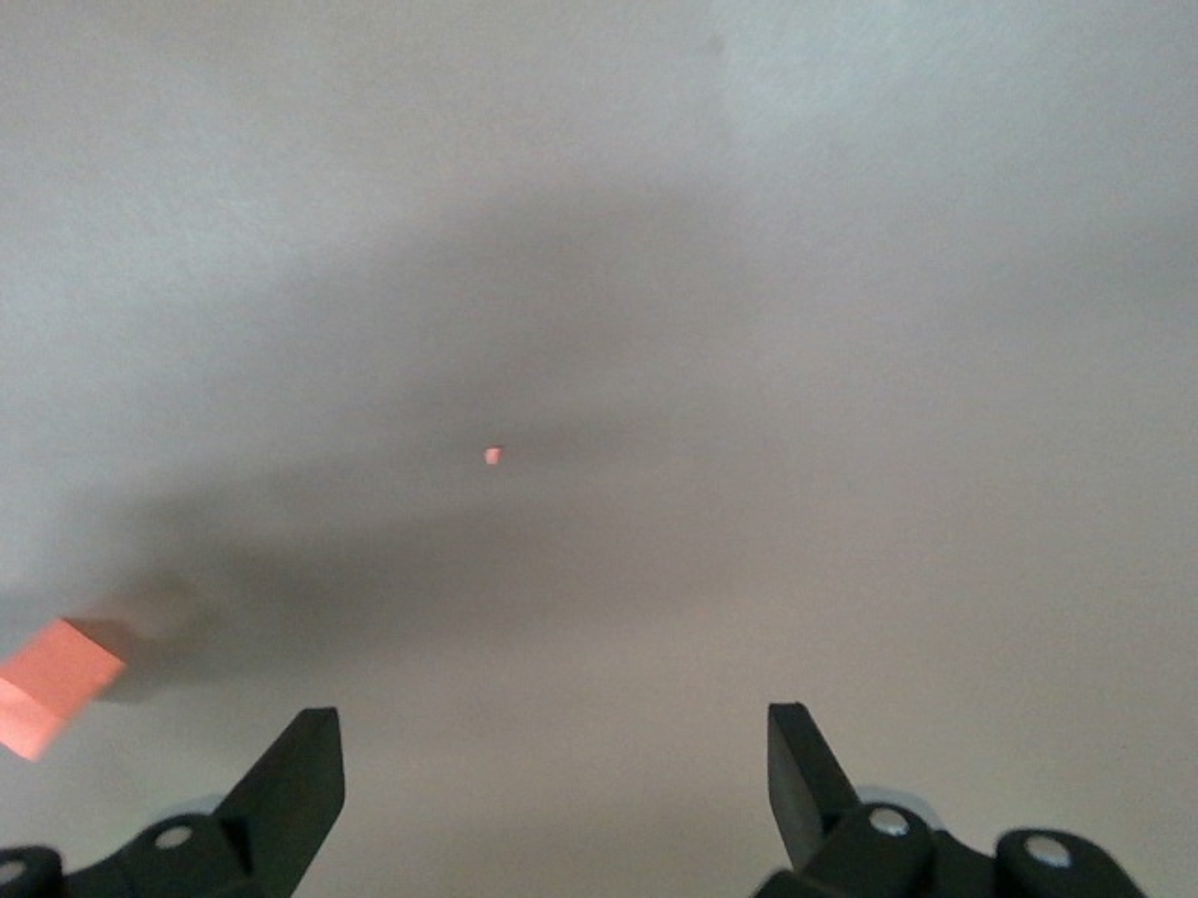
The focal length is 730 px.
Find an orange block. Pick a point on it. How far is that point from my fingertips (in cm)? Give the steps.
Where the fingertips would meet: at (556, 715), depth ≈ 16.4 cm
Orange block: at (60, 668), depth ≈ 54.3 cm
Forward = object depth - fingertip depth = 54.3 - 16.4 = 37.9 cm
Right of the fingertips ≈ -40.0 cm
Down from the fingertips ≈ 10.5 cm
Distance = √(forward² + right² + down²) = √(37.9² + (-40.0)² + 10.5²) = 56.1 cm
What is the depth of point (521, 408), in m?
0.452
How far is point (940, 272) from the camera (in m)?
0.395
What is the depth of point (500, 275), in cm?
42.1
